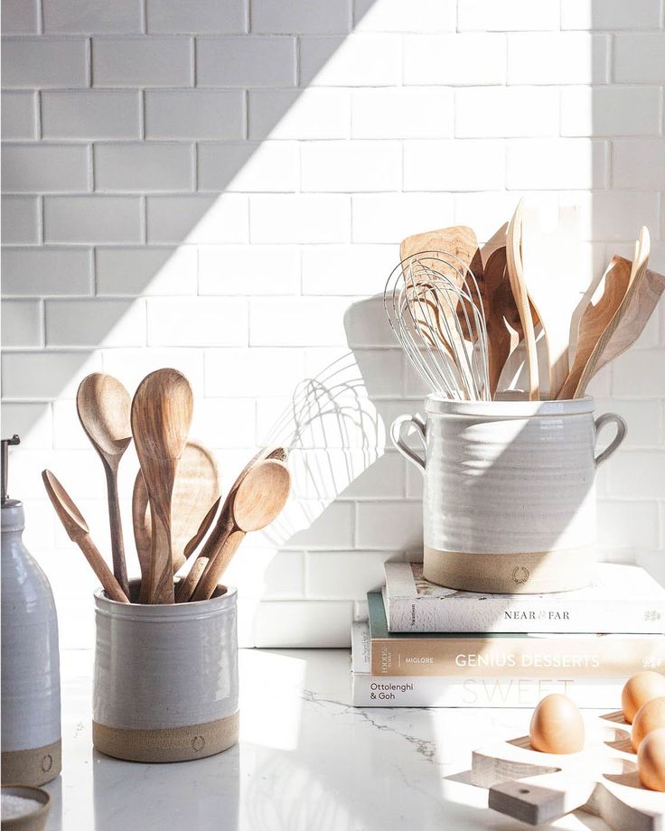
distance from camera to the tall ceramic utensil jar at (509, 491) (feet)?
5.2
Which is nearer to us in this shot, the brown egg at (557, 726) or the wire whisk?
brown egg
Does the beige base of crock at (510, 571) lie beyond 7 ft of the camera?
Nope.
